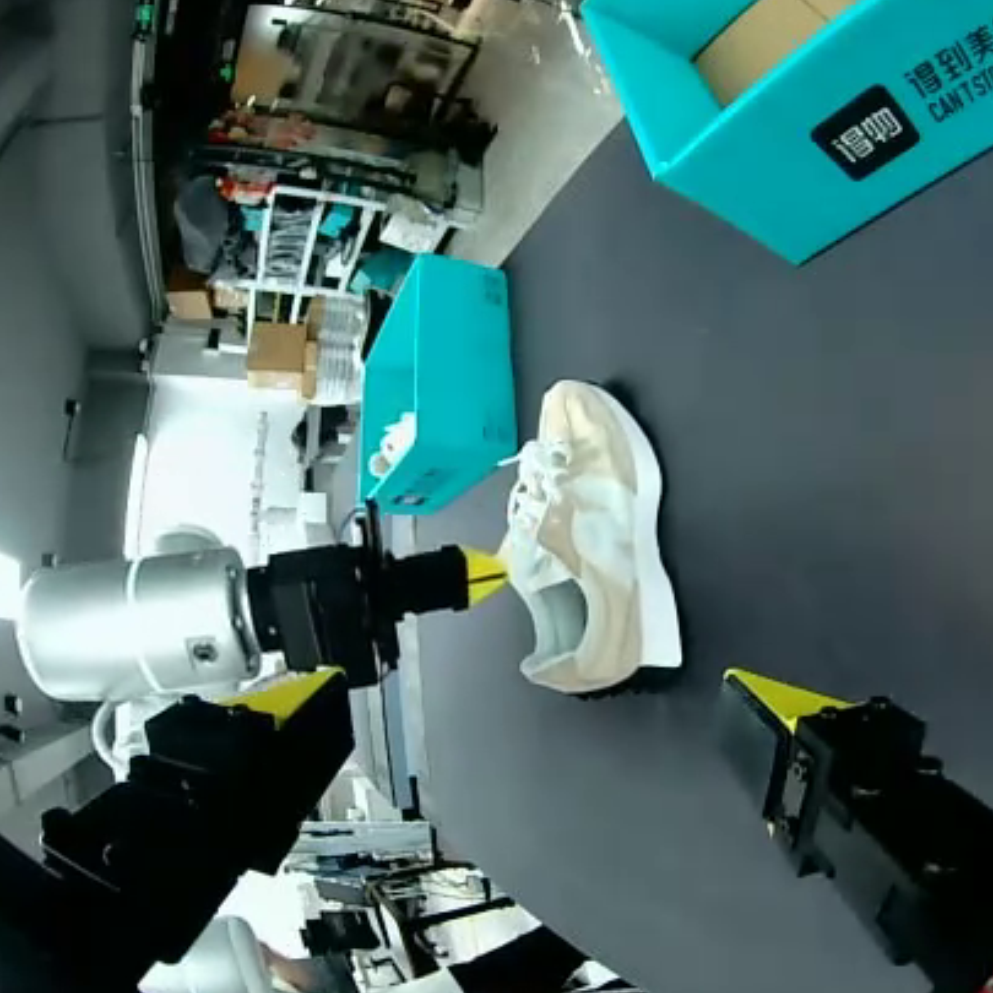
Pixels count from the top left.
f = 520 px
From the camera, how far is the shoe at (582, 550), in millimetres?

386

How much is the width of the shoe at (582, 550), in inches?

4.9

